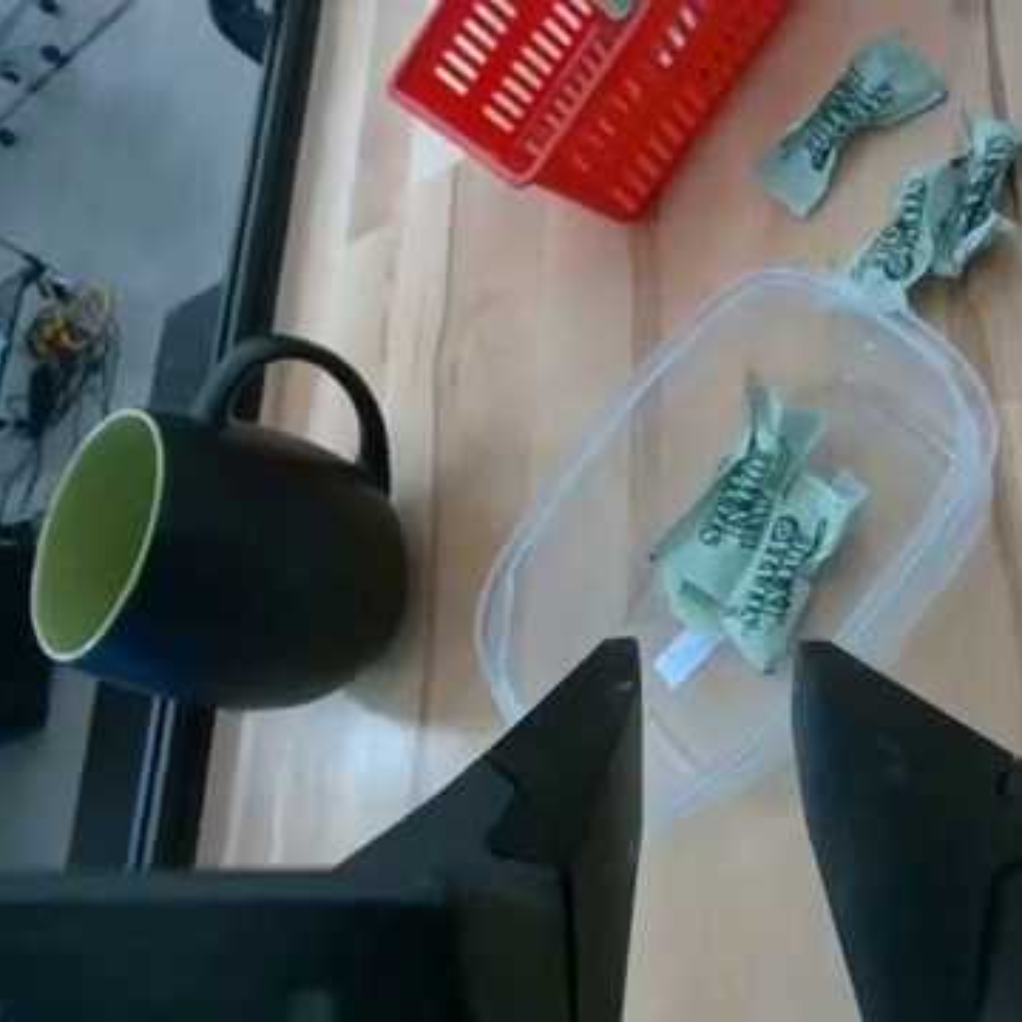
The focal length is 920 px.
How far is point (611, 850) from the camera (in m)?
0.076
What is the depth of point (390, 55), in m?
0.469
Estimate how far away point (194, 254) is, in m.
2.399
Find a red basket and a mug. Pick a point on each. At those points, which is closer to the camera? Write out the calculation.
Red basket: at (503, 52), depth: about 36.5 cm
Mug: at (220, 555), depth: about 28.5 cm
Compare the depths: 28.5 < 36.5
Closer to the camera: mug
